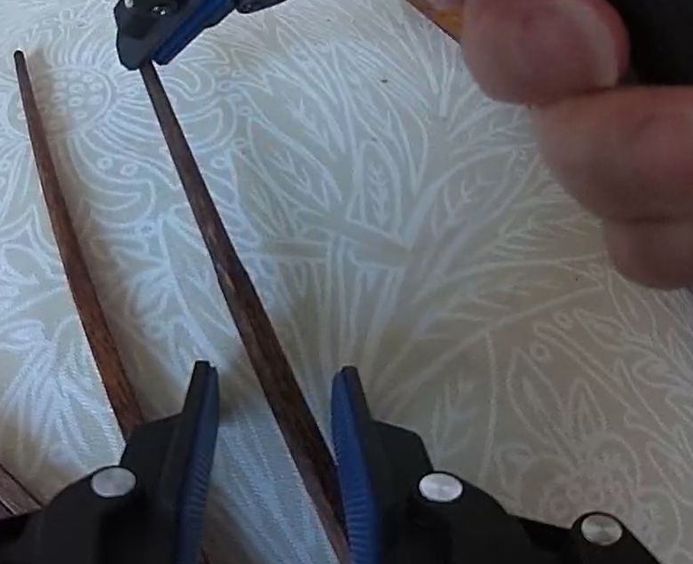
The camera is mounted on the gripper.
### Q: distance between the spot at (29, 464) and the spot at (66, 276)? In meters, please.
~0.055 meters

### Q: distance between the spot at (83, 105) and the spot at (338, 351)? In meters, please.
~0.139 meters

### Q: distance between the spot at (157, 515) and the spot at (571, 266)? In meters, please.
~0.152 meters

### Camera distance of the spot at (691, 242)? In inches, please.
~2.5 inches

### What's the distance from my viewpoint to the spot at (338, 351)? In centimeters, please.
~14.5 centimeters

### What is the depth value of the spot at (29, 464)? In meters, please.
~0.111 meters

